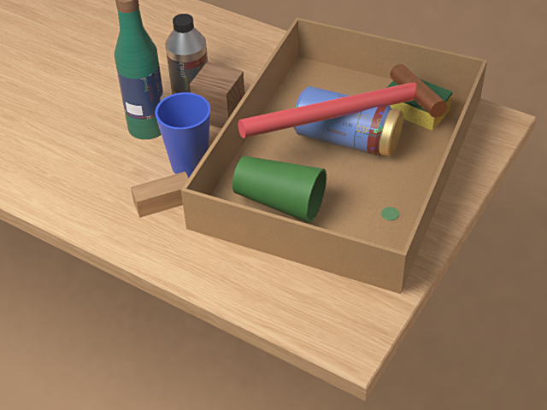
direct distance the hammer located at (349, 105)–the point at (274, 215) - 0.21m
distance camera to the hammer located at (349, 105) - 1.29m
more distant of the point at (306, 56) / the cup located at (185, 139) - the point at (306, 56)
more distant of the bottle located at (185, 53) / the point at (369, 273) - the bottle located at (185, 53)
